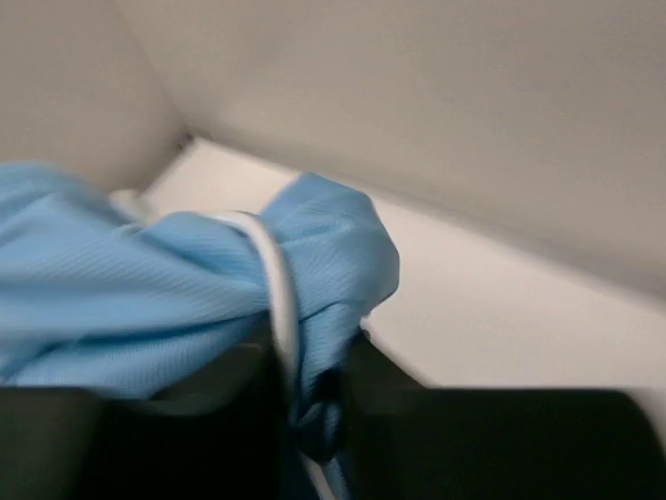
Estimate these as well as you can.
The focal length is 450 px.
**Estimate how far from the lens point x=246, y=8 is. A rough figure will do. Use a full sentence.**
Relative to the camera, point x=246, y=8 sits at a depth of 560 millimetres.

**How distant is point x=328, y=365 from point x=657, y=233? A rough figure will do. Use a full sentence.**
The segment joining point x=657, y=233 and point x=328, y=365 has a length of 530 millimetres.

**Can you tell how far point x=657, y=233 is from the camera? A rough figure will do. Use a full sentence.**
The distance from the camera to point x=657, y=233 is 494 millimetres.

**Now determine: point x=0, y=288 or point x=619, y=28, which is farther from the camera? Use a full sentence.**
Of point x=0, y=288 and point x=619, y=28, the more remote from the camera is point x=619, y=28.

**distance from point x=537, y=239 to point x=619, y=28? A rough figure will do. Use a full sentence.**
The Euclidean distance from point x=537, y=239 to point x=619, y=28 measures 310 millimetres.

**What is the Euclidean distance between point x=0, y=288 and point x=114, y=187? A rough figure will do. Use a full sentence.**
The distance of point x=0, y=288 from point x=114, y=187 is about 824 millimetres.

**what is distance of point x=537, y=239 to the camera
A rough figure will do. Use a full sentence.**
Point x=537, y=239 lies at roughly 611 millimetres from the camera.

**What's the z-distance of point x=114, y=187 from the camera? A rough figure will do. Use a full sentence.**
The camera sees point x=114, y=187 at a depth of 868 millimetres.

